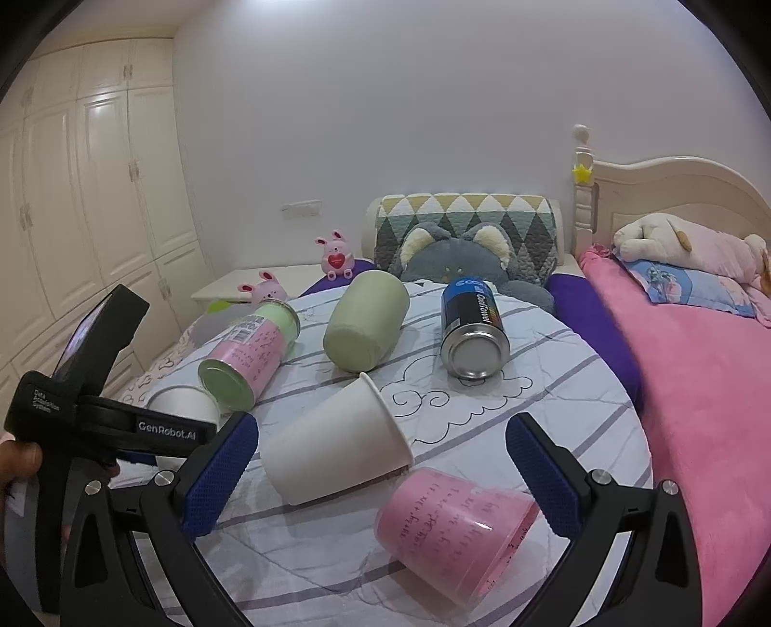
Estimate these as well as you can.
**Question:** The pink cup near (453, 532) — depth? A rough figure will do.
**Answer:** ~104 millimetres

**Question:** The white paper cup near (349, 441) — depth? A rough figure will do.
**Answer:** ~164 millimetres

**Question:** The pale green roll near (365, 323) — depth? A rough figure will do.
**Answer:** ~282 millimetres

